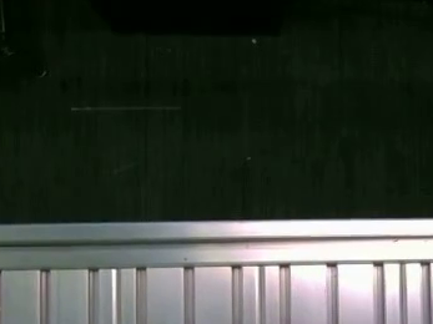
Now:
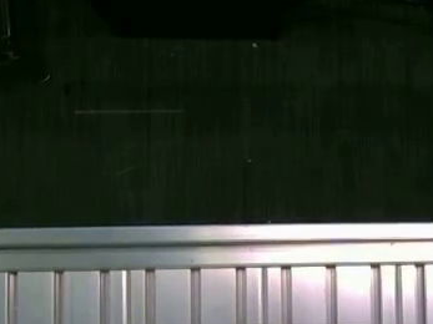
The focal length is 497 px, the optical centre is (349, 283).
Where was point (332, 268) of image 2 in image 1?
[333, 267]
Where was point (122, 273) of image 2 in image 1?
[112, 272]
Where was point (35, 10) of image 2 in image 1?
[30, 5]
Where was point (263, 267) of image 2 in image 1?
[261, 265]
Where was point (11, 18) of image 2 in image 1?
[6, 13]
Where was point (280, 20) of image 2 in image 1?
[279, 15]
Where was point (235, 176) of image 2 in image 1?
[234, 174]
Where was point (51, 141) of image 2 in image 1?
[47, 139]
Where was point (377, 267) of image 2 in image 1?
[380, 265]
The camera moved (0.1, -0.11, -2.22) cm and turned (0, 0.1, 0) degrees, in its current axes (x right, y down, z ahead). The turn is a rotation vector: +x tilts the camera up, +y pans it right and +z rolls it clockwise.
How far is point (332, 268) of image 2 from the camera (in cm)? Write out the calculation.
Match in image 1: (333, 267)
Lens distortion: small
Corrected for the turn = (333, 267) rotated by (0, -0.1, 0) degrees = (332, 267)
Shift in y = 267 − 268 = -1 px, too small to triangulate
Depth by eye ≈ 44.2 cm
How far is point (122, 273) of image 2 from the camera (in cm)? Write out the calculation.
Match in image 1: (112, 272)
Lens distortion: small
Corrected for the turn = (112, 272) rotated by (0, -0.1, 0) degrees = (111, 272)
Shift in x = 111 − 122 = -11 px
Pixels from centre = 111 − 349 = -238 px
Depth = (focal length × move right − pixels from centre × move ahead) ÷ shift = (497 × 0.1 − (-238) × (-2.22)) ÷ (-11) = (49.7 − 528.36) ÷ (-11) = -478.66 ÷ (-11) = 43.5 cm
